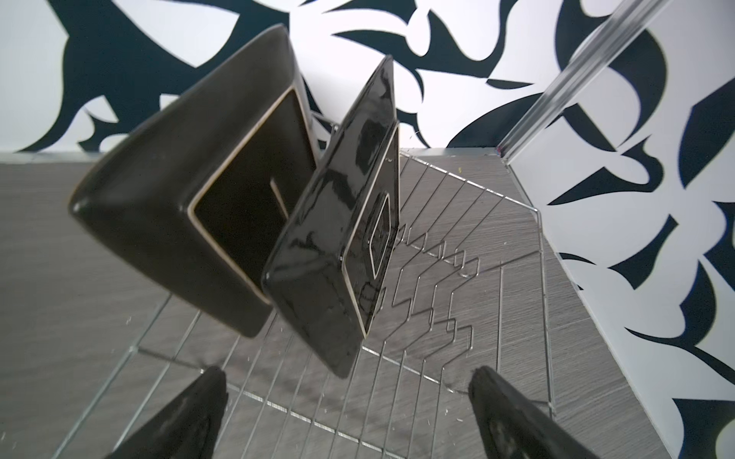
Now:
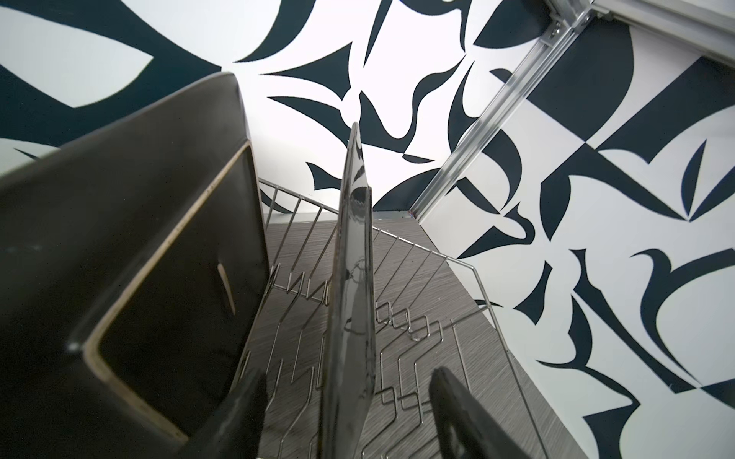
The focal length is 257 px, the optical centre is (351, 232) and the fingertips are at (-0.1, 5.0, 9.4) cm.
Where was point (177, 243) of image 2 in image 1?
[235, 161]
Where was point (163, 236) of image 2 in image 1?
[229, 156]
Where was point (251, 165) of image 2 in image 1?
[297, 107]
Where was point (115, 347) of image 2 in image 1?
[205, 216]
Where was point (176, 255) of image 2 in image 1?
[237, 170]
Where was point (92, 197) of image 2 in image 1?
[190, 132]
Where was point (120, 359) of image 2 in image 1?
[210, 224]
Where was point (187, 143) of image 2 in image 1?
[248, 90]
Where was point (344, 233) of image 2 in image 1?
[335, 148]
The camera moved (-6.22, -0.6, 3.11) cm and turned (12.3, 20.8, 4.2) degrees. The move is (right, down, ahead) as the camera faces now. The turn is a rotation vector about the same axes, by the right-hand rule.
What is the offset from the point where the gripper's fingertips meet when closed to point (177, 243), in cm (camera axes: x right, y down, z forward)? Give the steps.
Match in image 1: (235, 161)
Lens distortion: small
With the camera's turn undone = (235, 161) rotated by (-12.3, -20.8, -4.2) degrees = (97, 221)
Shift in x = 97 - 177 = -80 px
Pixels from centre = 97 - 351 = -254 px
Depth = (focal length * move right - pixels from centre * move ahead) / shift = (257 * (-6.22) - (-254) * 3.11) / (-80) = (-1598.54 - (-789.94)) / (-80) = -808.6 / (-80) = 10.1 cm
Right of the camera = (x - centre x) * depth / focal length = (177 - 351) * 10.1 / 257 = -6.8 cm
Down from the camera = (y - centre y) * depth / focal length = (243 - 232) * 10.1 / 257 = 0.4 cm
Offset = (right, down, depth) - fingertips = (-6.8, 0.4, 10.1) - (-0.1, 5.0, 9.4) = (-6.7, -4.6, 0.7) cm
If I closed now, would that point be between the fingertips? no
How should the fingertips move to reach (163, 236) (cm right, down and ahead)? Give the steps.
Match in image 1: (229, 156)
Lens distortion: small
With the camera's turn undone = (229, 156) rotated by (-12.3, -20.8, -4.2) degrees = (88, 215)
Shift in x = 88 - 163 = -75 px
Pixels from centre = 88 - 351 = -263 px
Depth = (focal length * move right - pixels from centre * move ahead) / shift = (257 * (-6.22) - (-263) * 3.11) / (-75) = (-1598.54 - (-817.93)) / (-75) = -780.61 / (-75) = 10.4 cm
Right of the camera = (x - centre x) * depth / focal length = (163 - 351) * 10.4 / 257 = -7.6 cm
Down from the camera = (y - centre y) * depth / focal length = (236 - 232) * 10.4 / 257 = 0.2 cm
Offset = (right, down, depth) - fingertips = (-7.6, 0.2, 10.4) - (-0.1, 5.0, 9.4) = (-7.5, -4.8, 1.0) cm
If I closed now, would that point be between the fingertips? no
